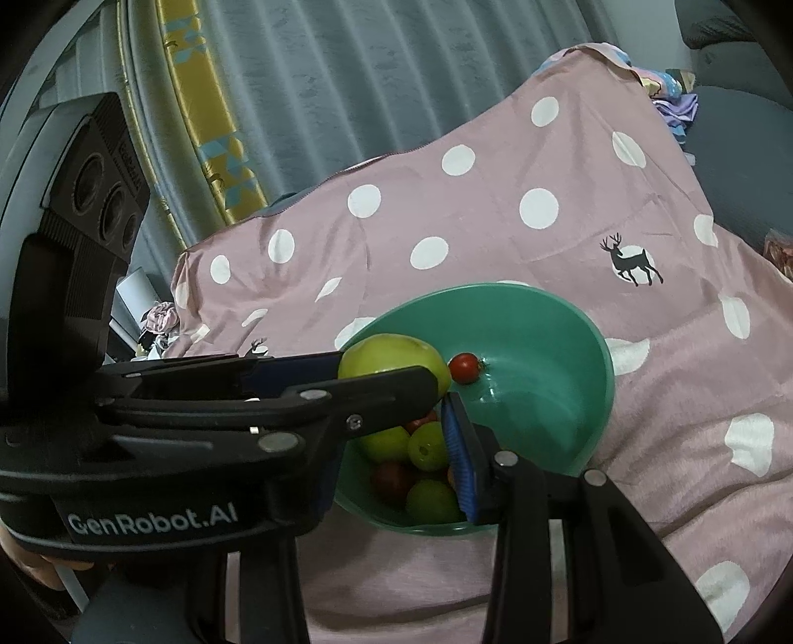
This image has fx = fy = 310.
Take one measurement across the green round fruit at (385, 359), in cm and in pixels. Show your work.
Real span: about 4.5 cm
Edges: (344, 351), (449, 373)
Span in pixels = sqrt((449 - 344)^2 + (373 - 351)^2) = 107 px
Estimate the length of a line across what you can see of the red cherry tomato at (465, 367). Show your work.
Real span: about 2.9 cm
Edges: (461, 353), (470, 383)
Span in pixels = sqrt((470 - 461)^2 + (383 - 353)^2) = 31 px
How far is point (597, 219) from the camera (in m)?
0.36
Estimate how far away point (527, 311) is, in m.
0.23
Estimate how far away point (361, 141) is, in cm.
84.7
